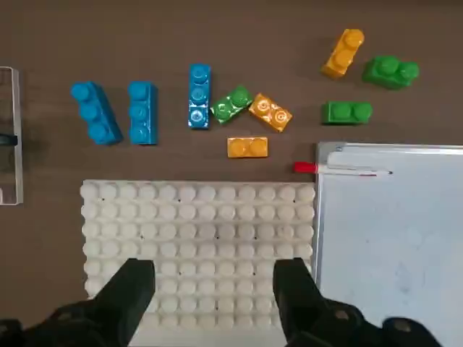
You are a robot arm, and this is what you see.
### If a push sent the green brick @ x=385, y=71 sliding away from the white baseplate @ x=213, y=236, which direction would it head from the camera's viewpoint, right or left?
right

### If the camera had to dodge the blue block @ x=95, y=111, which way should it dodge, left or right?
right

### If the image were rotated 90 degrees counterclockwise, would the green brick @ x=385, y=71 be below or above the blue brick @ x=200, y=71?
above

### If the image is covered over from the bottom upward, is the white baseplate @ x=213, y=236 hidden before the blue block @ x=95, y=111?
yes

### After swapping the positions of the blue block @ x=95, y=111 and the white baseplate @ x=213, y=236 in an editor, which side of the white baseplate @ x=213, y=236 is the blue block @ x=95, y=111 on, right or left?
right

